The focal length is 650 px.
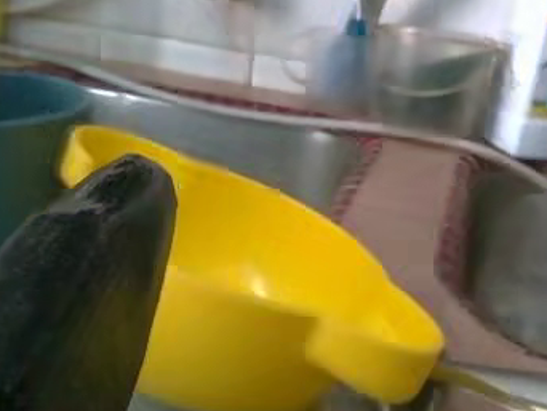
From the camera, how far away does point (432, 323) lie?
19.3 cm

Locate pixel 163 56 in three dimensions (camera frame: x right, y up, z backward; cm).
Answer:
(-12.4, 17.1, -74.0)

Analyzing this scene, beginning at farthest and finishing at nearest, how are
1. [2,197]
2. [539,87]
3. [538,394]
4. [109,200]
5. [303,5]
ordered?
[303,5]
[539,87]
[2,197]
[538,394]
[109,200]

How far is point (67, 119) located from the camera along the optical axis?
0.770ft

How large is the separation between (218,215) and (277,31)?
0.469 m

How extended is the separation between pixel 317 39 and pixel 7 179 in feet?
1.441

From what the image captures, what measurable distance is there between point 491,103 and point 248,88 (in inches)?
10.44

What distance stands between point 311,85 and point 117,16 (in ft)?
0.848

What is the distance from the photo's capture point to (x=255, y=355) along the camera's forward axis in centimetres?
17.2

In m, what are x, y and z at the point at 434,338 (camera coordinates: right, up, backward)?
(0.047, -0.038, -0.186)

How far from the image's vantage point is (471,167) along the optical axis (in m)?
0.538

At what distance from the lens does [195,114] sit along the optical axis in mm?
648

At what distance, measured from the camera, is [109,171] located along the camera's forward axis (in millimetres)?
92

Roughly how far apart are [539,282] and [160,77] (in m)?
0.443

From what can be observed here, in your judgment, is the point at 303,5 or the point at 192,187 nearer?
the point at 192,187

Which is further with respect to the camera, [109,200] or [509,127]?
[509,127]

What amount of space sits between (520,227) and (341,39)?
24.1 cm

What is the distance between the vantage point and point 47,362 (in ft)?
0.198

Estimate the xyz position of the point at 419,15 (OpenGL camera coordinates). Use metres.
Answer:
(0.150, 0.194, -0.634)

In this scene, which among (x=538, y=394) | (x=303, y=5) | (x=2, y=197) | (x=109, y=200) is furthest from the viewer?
(x=303, y=5)

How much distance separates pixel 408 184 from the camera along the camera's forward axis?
47.5 cm

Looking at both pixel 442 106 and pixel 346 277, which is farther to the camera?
pixel 442 106

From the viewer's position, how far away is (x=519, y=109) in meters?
0.542
